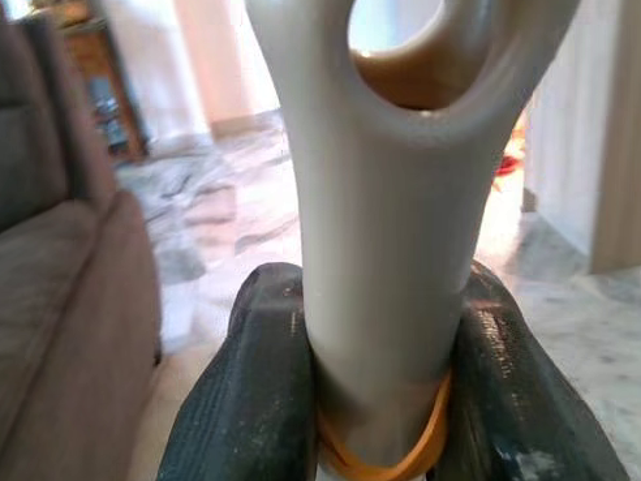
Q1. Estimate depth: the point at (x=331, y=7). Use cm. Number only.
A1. 6.2

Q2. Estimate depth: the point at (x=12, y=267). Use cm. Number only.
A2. 80.5

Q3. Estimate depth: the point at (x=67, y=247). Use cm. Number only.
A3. 86.8

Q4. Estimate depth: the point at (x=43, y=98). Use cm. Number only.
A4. 95.1

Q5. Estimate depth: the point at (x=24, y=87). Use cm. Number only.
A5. 90.8

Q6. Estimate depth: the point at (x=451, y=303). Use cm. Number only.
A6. 6.3

